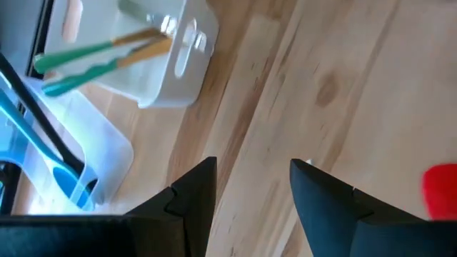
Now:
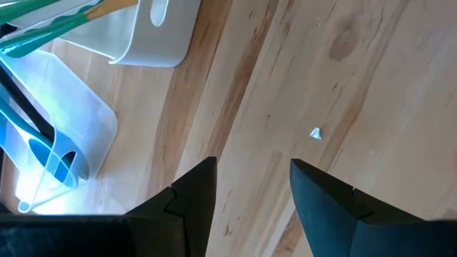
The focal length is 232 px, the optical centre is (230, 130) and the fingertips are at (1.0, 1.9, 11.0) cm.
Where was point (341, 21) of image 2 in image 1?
[325, 75]
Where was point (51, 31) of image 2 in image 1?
[86, 76]
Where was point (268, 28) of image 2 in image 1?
[267, 77]
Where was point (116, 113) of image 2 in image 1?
[133, 144]
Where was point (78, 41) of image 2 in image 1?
[108, 85]
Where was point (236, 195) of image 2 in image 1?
[240, 219]
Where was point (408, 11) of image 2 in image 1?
[374, 70]
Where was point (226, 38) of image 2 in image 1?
[232, 84]
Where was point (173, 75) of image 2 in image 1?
[186, 112]
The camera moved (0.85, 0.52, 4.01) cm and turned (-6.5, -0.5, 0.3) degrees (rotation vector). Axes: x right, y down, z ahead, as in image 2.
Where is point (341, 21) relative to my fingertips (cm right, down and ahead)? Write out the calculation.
In image 1: (325, 75)
Lens distortion: small
With the camera's turn undone = (325, 75) rotated by (6.5, 0.5, -0.3) degrees = (330, 46)
Parallax in y = 46 - 21 = 25 px
Pixels from centre = 46 - 130 = -84 px
Depth = (focal length * move down - pixels from centre * move ahead) / parallax = (232 * 0.52 - (-84) * 4.01) / 25 = (120.64 - (-336.84)) / 25 = 457.48 / 25 = 18.3 cm
Right of the camera ≈ 8.9 cm
Down from the camera ≈ -8.7 cm
From the fingertips = (right, down, depth) - fingertips = (8.9, -8.7, 18.3) - (1.0, 1.9, 11.0) = (7.9, -10.6, 7.3) cm
Would closing now pinch that exact spot? no
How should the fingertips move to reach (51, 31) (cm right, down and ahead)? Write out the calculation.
In image 1: (86, 76)
Lens distortion: small
With the camera's turn undone = (86, 76) rotated by (6.5, 0.5, -0.3) degrees = (84, 49)
Parallax in x = 84 - 51 = 33 px
Pixels from centre = 84 - 230 = -146 px
Depth = (focal length * move right - pixels from centre * move ahead) / parallax = (232 * 0.85 - (-146) * 4.01) / 33 = (197.2 - (-585.46)) / 33 = 782.66 / 33 = 23.7 cm
Right of the camera ≈ -18.5 cm
Down from the camera ≈ -10.2 cm
From the fingertips = (right, down, depth) - fingertips = (-18.5, -10.2, 23.7) - (1.0, 1.9, 11.0) = (-19.5, -12.1, 12.7) cm
Would closing now pinch that exact spot? no
